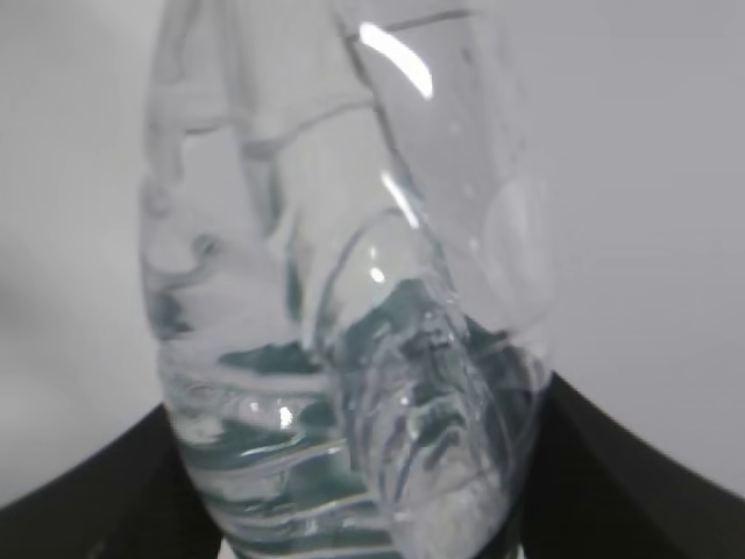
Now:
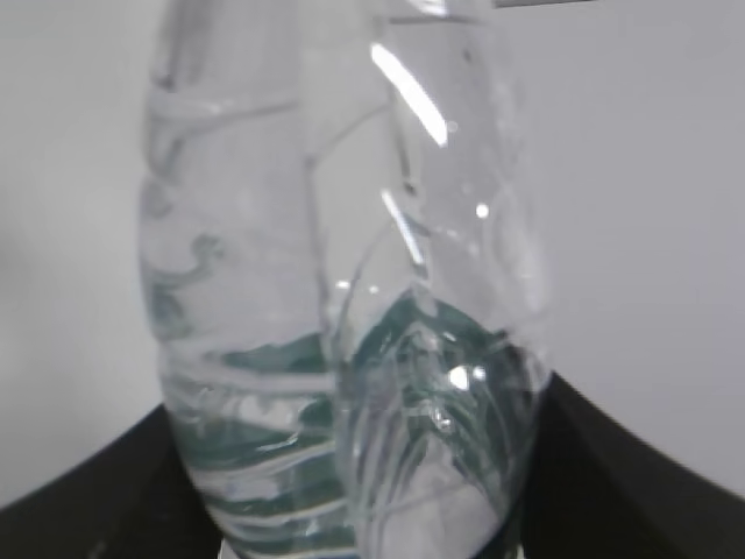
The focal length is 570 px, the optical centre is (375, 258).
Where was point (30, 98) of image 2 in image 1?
[48, 161]
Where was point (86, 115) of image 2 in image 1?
[104, 169]
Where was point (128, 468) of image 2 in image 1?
on the gripper
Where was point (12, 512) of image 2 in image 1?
on the gripper
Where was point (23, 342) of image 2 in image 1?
[77, 394]
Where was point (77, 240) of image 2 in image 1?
[113, 289]
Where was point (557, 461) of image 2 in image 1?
on the gripper
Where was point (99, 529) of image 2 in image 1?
on the gripper
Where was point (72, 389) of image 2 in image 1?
hidden
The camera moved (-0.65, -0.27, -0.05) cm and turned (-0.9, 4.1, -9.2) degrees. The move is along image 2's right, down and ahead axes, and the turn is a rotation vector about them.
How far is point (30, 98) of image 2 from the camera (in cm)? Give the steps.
In image 1: (48, 161)
Lens distortion: small
Corrected for the turn = (48, 161) rotated by (0.9, -4.1, 9.2) degrees = (12, 90)
Parallax in x = 12 - 30 = -18 px
Pixels from centre = 12 - 375 = -363 px
Depth = (focal length * move right - pixels from centre * move ahead) / parallax = (570 * (-0.65) - (-363) * (-0.05)) / (-18) = (-370.5 - 18.15) / (-18) = -388.65 / (-18) = 21.6 cm
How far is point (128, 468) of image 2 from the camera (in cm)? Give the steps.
In image 1: it moves with the camera, so can't triangulate
Estimated depth: about 7.6 cm
